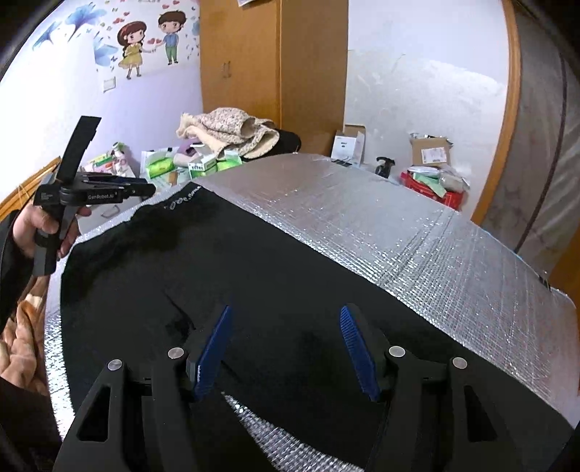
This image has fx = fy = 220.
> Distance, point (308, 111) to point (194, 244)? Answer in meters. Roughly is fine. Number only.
1.05
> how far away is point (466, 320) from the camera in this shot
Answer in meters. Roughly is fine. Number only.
0.20
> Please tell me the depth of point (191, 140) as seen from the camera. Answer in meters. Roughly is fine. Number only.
0.83
